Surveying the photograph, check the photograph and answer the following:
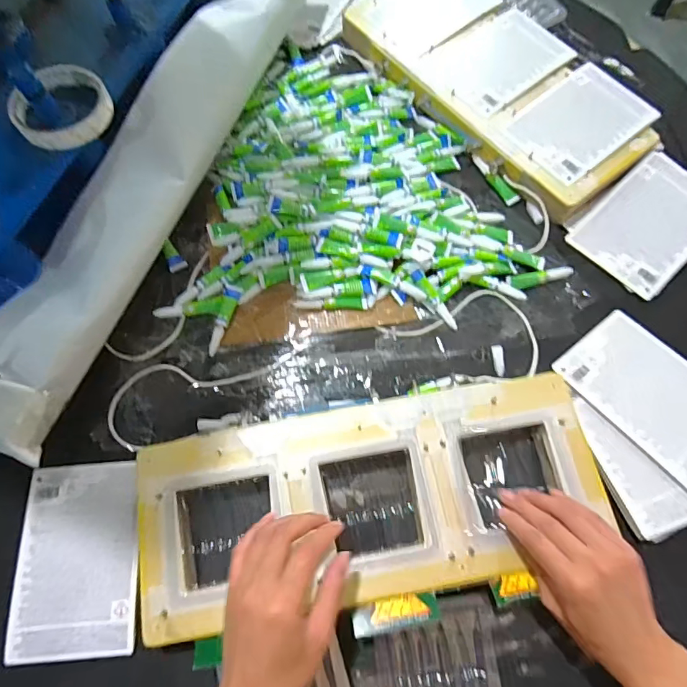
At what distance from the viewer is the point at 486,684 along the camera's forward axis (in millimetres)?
401

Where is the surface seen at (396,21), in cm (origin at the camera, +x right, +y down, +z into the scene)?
(7.3, -44.9, 63.6)

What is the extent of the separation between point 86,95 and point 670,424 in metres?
0.665

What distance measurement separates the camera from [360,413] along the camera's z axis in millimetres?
458

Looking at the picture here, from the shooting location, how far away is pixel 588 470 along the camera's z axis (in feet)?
1.438

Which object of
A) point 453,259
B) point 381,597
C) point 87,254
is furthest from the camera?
point 453,259

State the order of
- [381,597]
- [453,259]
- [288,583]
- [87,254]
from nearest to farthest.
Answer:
[288,583] → [381,597] → [87,254] → [453,259]

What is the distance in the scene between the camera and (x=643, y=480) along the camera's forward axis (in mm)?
449

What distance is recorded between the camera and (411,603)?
1.303ft

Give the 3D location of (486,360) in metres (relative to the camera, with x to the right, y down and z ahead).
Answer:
(0.158, 0.019, 0.510)

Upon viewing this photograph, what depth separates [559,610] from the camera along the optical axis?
0.366 metres

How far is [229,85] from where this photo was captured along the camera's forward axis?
52.5 centimetres

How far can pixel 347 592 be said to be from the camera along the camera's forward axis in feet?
1.305

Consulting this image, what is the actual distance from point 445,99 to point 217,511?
0.559m

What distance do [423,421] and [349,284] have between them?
0.173 metres

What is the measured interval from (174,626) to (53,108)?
485mm

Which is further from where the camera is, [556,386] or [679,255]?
[679,255]

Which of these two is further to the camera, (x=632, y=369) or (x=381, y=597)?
(x=632, y=369)

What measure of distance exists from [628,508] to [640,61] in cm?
63.4

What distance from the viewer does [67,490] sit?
18.14 inches

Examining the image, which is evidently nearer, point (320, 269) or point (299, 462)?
point (299, 462)

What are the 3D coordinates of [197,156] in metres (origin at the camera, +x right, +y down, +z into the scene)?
(-0.164, -0.209, 0.509)

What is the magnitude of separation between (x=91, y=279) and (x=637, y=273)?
1.974ft
